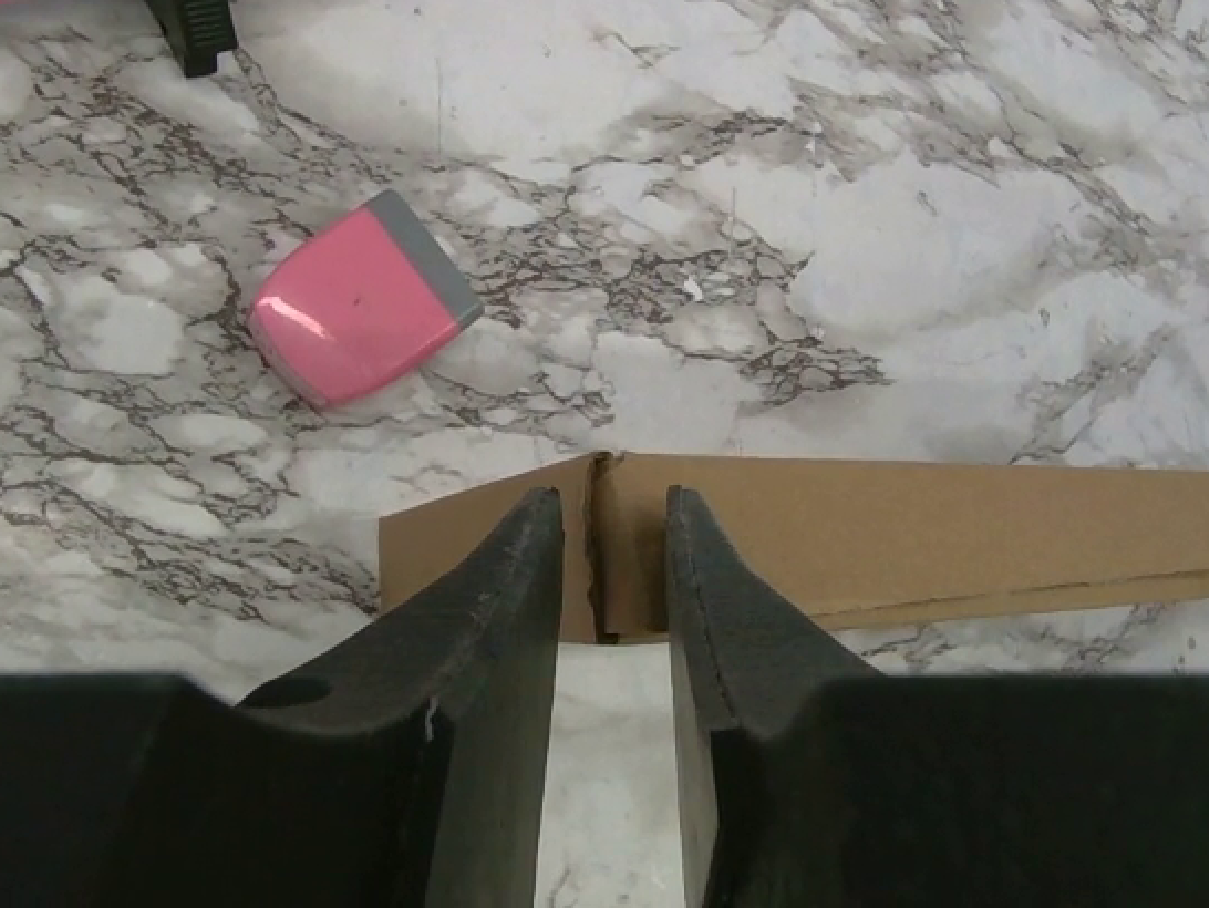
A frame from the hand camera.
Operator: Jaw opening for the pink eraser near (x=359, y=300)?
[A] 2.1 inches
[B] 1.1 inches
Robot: A
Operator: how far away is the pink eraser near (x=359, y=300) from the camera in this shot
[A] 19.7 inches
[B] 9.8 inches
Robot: B
